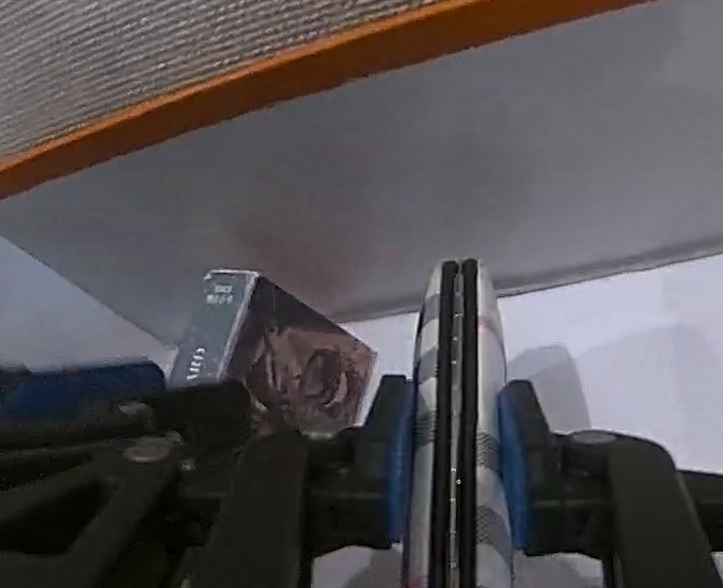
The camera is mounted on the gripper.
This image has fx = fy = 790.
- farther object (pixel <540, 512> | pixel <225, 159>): Pixel <225, 159>
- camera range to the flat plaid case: 12.6 cm
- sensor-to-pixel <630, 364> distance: 19.9 cm
